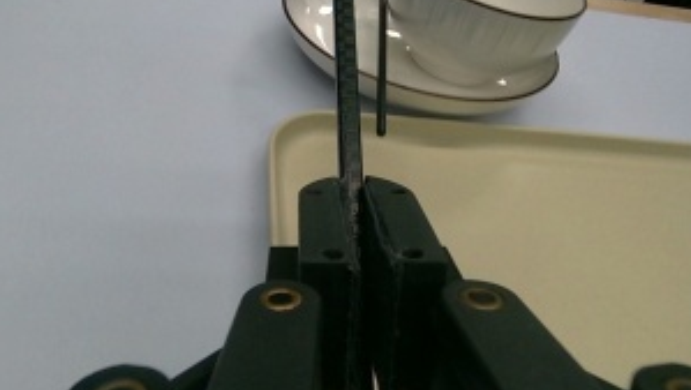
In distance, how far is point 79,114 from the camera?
0.797 feet

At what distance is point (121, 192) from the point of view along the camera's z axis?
214 mm

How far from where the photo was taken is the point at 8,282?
17.2cm

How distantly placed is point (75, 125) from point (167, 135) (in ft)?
0.147

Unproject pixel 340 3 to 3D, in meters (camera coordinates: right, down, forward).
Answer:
(-0.002, -0.053, 0.138)

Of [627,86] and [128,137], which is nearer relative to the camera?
[128,137]

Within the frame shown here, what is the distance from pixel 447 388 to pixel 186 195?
0.565ft

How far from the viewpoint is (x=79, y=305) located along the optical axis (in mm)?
173

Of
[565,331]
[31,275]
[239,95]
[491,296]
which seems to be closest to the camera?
[491,296]

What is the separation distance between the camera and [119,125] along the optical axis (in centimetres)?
24.3

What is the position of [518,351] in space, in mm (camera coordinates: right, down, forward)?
(21, 19, 63)

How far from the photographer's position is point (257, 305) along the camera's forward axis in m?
0.070

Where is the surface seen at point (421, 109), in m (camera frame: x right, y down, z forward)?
(0.041, -0.047, 0.280)

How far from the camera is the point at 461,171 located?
273mm

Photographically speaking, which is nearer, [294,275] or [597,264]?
[294,275]

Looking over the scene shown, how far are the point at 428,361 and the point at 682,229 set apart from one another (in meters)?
0.259

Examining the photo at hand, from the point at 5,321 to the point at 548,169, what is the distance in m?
0.270

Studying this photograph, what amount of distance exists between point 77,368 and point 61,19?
237 millimetres

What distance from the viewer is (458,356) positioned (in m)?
0.069

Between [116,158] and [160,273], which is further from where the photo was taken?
[116,158]

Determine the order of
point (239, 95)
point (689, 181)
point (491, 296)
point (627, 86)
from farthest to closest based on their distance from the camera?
point (627, 86), point (689, 181), point (239, 95), point (491, 296)

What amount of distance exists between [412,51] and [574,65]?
0.161m

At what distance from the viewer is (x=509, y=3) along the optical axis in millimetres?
336
